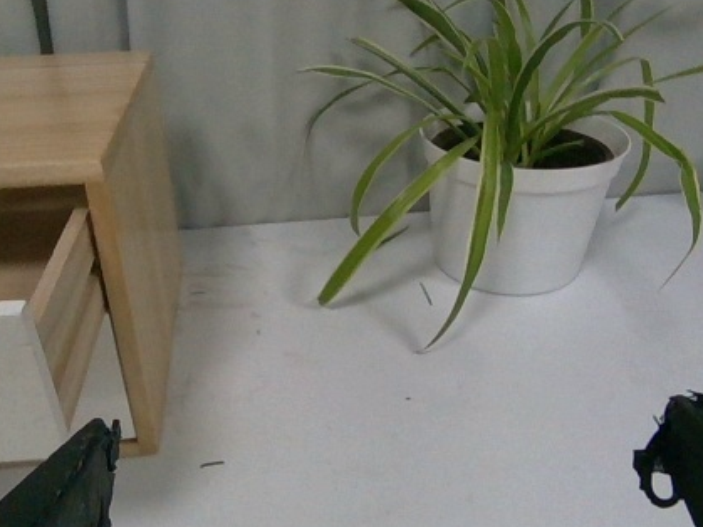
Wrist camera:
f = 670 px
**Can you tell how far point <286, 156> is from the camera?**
700 mm

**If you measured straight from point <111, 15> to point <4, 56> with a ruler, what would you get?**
100 mm

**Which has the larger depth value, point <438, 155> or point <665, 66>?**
point <665, 66>

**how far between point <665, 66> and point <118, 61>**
531 mm

